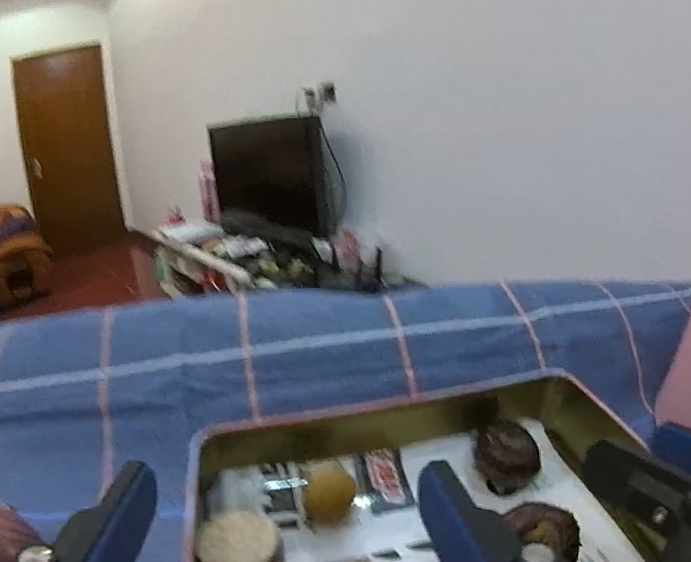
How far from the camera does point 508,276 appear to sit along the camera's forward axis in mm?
1169

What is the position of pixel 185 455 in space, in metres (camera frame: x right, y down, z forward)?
(-0.085, 0.093, 0.212)

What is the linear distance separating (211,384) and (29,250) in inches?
123.32

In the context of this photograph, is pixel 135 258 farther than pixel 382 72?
Yes

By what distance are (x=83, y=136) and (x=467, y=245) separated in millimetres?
3828

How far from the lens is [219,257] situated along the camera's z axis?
172.8cm

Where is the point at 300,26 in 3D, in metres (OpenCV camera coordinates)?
(-0.137, -1.015, 1.529)

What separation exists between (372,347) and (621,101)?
0.94 m

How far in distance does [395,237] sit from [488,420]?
1.26m

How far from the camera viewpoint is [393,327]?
0.26 meters

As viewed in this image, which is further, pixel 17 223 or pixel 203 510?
pixel 17 223

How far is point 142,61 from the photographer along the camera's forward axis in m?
2.85

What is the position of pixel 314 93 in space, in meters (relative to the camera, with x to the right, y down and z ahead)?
(-0.096, -0.711, 1.555)

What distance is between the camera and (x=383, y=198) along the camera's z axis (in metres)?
1.47

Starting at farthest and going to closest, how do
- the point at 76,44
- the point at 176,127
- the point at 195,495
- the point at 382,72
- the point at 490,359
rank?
the point at 76,44 > the point at 176,127 > the point at 382,72 > the point at 490,359 > the point at 195,495

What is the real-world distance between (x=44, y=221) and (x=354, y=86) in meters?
3.44

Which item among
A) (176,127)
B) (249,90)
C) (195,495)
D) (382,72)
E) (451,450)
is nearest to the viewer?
(195,495)

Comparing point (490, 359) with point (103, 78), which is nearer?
point (490, 359)

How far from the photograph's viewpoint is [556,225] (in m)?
1.02

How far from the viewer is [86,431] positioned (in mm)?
212

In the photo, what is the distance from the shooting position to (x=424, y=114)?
124.8cm

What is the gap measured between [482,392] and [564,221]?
94.0 cm

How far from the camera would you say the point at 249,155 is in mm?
1734
